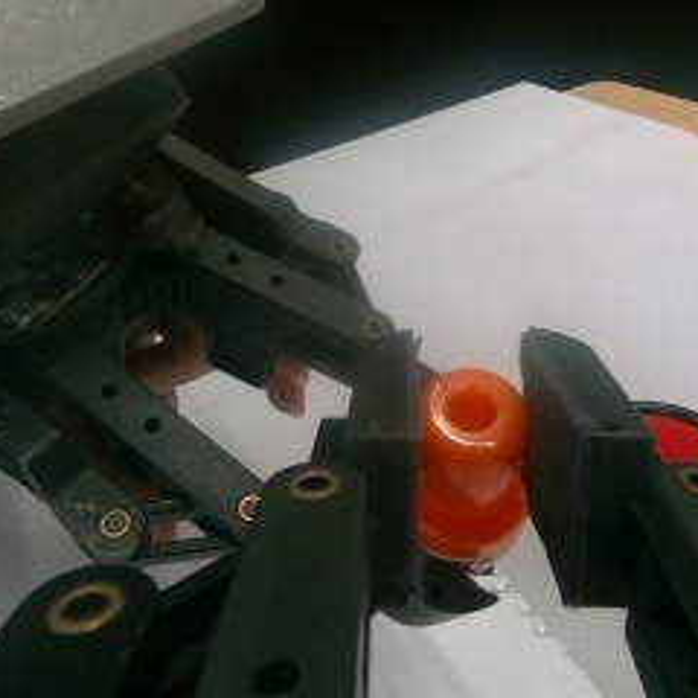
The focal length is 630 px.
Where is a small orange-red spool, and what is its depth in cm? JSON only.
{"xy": [472, 411], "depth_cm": 9.8}
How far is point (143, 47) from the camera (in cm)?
8.0
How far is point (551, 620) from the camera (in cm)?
19.4
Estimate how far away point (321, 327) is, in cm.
13.5
